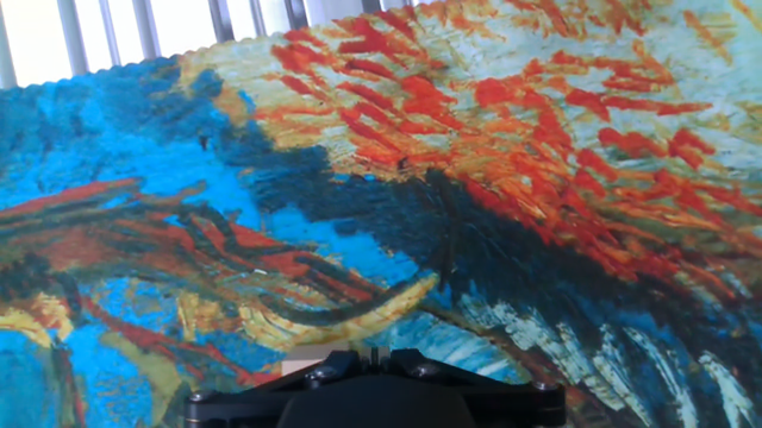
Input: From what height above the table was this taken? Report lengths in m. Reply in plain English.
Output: The lens's height over the table is 0.281 m.
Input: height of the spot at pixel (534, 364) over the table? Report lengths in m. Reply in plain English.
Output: Relative to the table, the height of the spot at pixel (534, 364) is 0.000 m.
